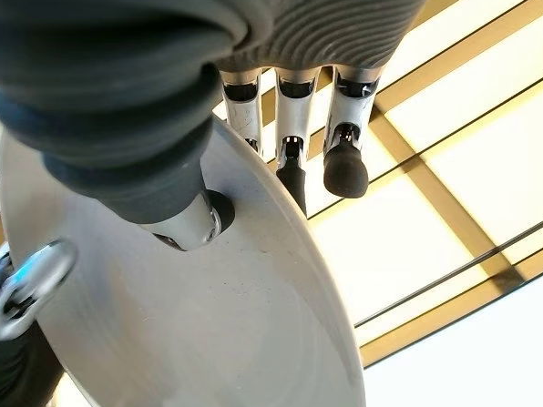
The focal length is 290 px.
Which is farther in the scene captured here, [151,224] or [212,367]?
[212,367]

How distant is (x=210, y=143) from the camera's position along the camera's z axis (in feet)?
0.329

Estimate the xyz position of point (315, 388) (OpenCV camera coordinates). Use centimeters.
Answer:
(2.0, 8.5, 13.0)

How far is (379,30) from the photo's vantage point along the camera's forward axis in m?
0.080

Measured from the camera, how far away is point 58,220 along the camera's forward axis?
172 millimetres

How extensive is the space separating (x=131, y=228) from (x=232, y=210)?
0.264ft

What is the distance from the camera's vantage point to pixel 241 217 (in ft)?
0.383

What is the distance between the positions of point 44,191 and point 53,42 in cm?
16.6

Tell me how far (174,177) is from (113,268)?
0.472ft

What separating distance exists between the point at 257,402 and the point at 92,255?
133mm

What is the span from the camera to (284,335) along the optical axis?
0.448 feet

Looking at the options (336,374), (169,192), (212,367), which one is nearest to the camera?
(169,192)

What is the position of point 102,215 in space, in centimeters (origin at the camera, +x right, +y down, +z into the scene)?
(-10.1, 0.7, 16.6)

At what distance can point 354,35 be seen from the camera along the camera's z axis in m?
0.080

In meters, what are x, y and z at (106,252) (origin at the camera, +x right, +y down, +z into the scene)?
(-0.104, 0.031, 0.173)

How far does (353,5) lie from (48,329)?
23.8cm

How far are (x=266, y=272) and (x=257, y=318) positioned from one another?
31 mm

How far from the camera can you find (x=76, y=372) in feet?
0.592

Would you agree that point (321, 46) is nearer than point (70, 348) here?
Yes

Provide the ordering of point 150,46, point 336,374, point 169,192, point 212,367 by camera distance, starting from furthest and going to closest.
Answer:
1. point 212,367
2. point 336,374
3. point 169,192
4. point 150,46

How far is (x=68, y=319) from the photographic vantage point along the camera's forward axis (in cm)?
18.1

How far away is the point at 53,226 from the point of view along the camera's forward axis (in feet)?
0.569

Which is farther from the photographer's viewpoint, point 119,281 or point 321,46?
point 119,281
